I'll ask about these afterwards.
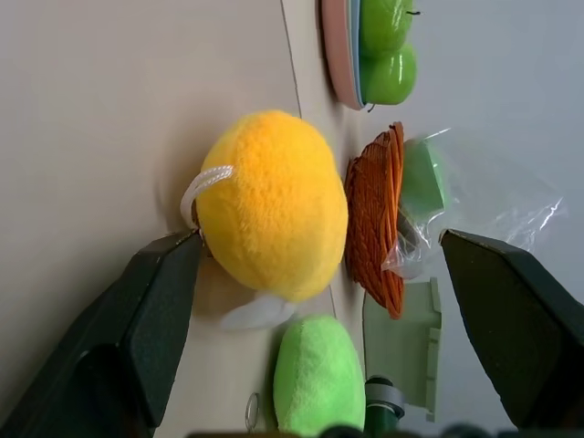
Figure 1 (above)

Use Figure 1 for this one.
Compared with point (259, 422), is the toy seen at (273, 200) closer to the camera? Yes.
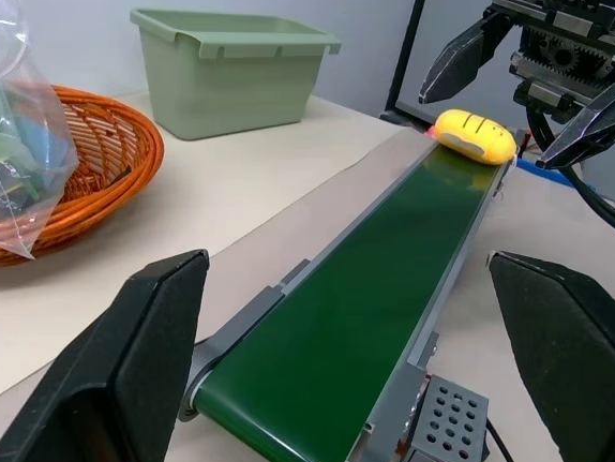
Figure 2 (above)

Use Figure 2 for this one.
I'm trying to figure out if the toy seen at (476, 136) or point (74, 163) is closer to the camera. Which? Point (74, 163).
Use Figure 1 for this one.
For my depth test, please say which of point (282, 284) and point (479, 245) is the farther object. Point (282, 284).
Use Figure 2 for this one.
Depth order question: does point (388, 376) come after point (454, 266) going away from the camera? No.
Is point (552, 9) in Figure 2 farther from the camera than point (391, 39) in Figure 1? No.
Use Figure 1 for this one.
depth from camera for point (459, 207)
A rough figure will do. 17 in.
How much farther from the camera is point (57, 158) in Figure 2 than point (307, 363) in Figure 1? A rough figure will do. 6 in.
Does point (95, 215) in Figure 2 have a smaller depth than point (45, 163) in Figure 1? No.
